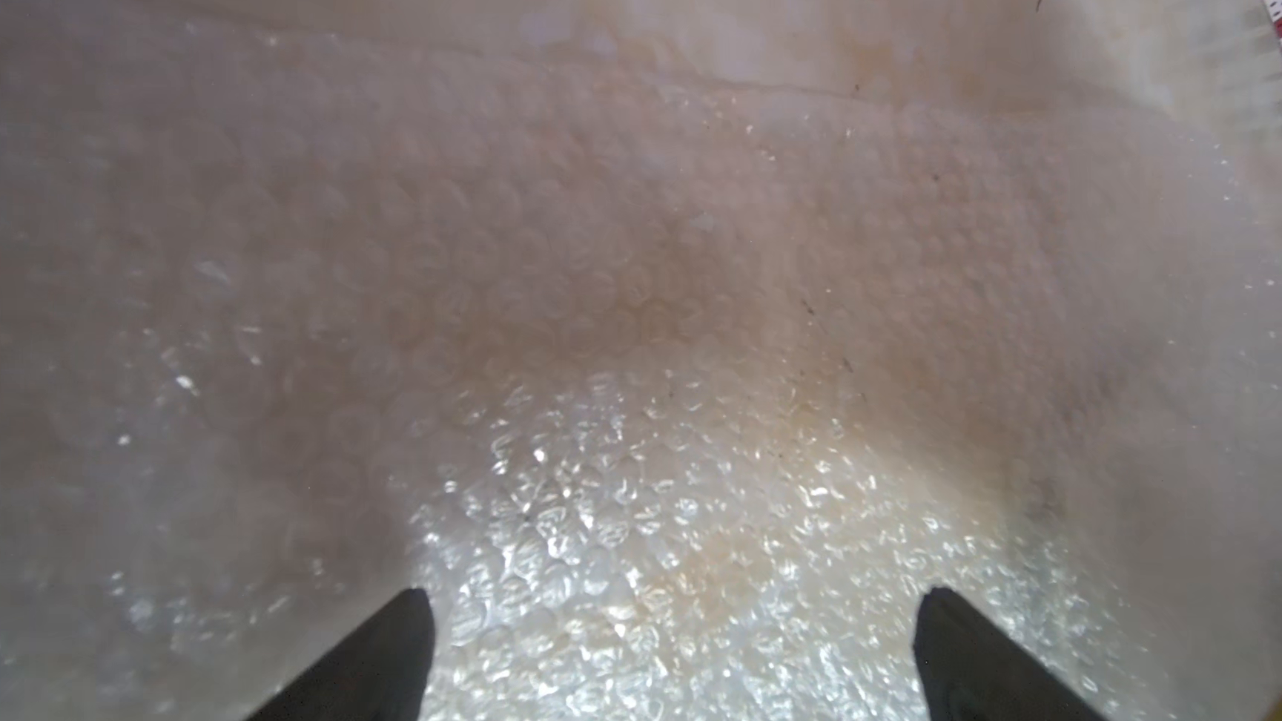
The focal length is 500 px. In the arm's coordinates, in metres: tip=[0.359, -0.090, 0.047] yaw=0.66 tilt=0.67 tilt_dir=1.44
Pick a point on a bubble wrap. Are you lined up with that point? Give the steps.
Bubble wrap: at (645, 495)
Going straight down, the gripper lands at: (600, 544)
Error right in the picture ≈ 0.012 m
Error up in the picture ≈ 0.009 m
Picture right, in the arm's axes = (cos(yaw), sin(yaw)) = (cos(0.66), sin(0.66)) = (0.790, 0.613)
Picture up, in the arm's axes = (-sin(yaw), cos(yaw)) = (-0.613, 0.790)
Move = error right × picture right + error up × picture up = 0.012 × (0.790, 0.613) + 0.009 × (-0.613, 0.790) = (0.004, 0.014) m
New position = tip + move = (0.359, -0.090) + (0.004, 0.014) = (0.363, -0.076) m
Length of the move = √(0.004² + 0.014²) = 0.015 m
Lined up (within 0.02 m)? 0.015 < 0.02, so yes
